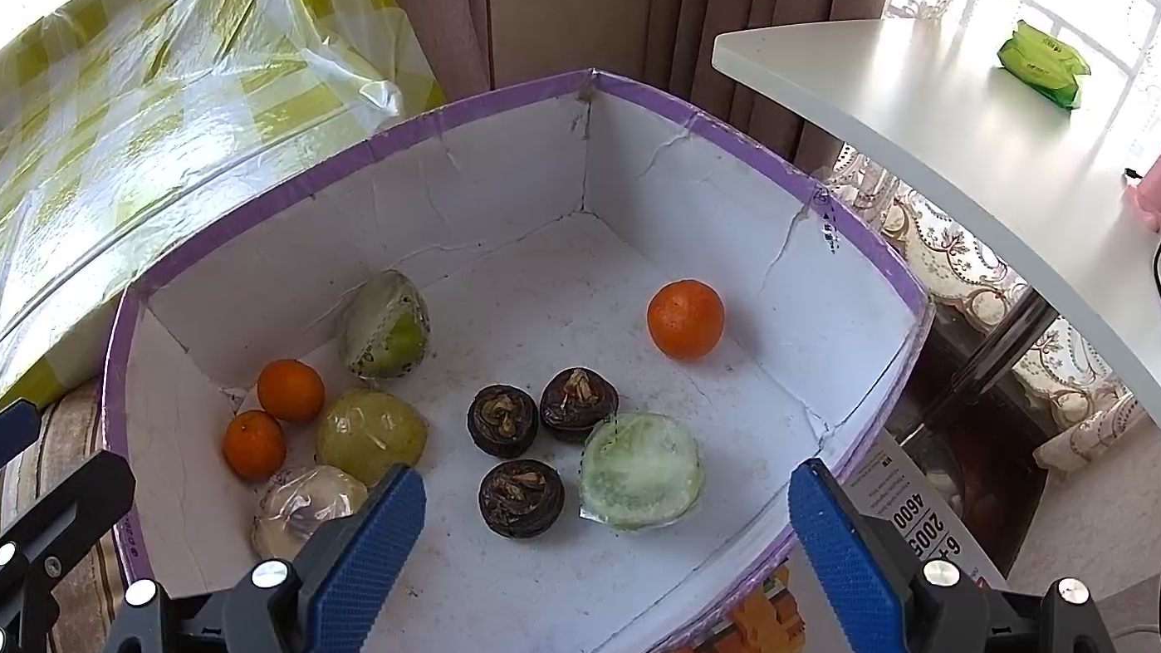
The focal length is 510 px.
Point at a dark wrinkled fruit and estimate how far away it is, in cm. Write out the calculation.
Location: (521, 496)
Endpoints: (478, 498), (564, 498)
Apparent size = 564 - 478 = 86 px
Real size ≈ 4.1 cm
Depth = focal length * real size / apparent size = 510 * 4.1 / 86 = 24.3 cm
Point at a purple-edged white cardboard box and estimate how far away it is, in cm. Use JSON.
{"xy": [539, 208], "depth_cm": 34.8}
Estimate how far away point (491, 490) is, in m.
0.230
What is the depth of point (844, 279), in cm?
23.5
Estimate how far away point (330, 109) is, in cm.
26.4
